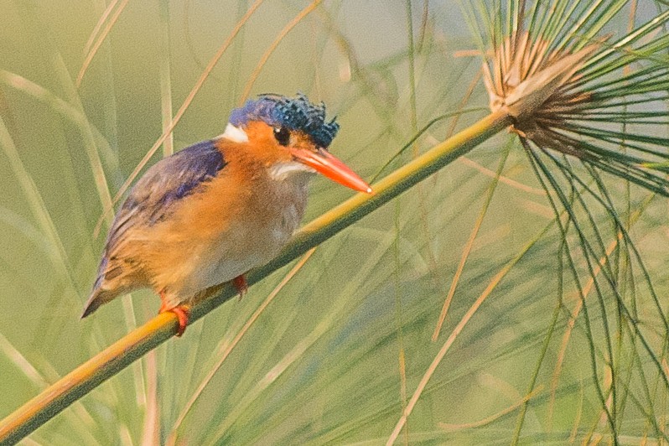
the bird depth = 35 cm.
width of the bird in scene = 4 cm.
